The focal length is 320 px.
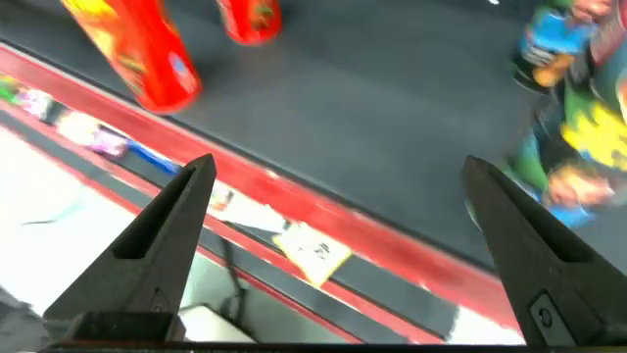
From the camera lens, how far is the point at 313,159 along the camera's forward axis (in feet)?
0.934

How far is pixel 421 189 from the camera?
265mm

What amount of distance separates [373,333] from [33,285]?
1215 millimetres

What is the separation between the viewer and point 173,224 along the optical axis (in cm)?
8.4

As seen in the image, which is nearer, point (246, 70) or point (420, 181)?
point (420, 181)

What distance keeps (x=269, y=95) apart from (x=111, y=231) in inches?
47.14

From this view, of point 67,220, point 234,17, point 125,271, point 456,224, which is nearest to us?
point 125,271

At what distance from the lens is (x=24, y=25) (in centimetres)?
42.1

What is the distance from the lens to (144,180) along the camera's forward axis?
771mm

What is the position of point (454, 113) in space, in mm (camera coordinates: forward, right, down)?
(302, 134, -61)

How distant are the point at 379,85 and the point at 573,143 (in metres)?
0.199

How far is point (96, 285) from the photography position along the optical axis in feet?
0.218

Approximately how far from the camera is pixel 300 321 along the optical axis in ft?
3.419

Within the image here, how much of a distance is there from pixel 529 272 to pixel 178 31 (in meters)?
0.429

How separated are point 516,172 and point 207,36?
0.350 metres

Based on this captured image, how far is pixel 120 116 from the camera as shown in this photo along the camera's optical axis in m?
0.354

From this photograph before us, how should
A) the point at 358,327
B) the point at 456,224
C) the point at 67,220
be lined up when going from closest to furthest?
1. the point at 456,224
2. the point at 358,327
3. the point at 67,220

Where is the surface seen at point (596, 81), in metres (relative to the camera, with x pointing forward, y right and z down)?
(0.129, 0.115, -0.039)

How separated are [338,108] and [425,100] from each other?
3.33 inches

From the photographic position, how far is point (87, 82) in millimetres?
361

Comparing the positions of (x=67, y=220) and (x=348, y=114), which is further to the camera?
(x=67, y=220)

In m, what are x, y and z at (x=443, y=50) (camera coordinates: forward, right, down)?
(0.344, 0.142, -0.137)

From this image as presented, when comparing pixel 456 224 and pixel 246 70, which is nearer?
pixel 456 224
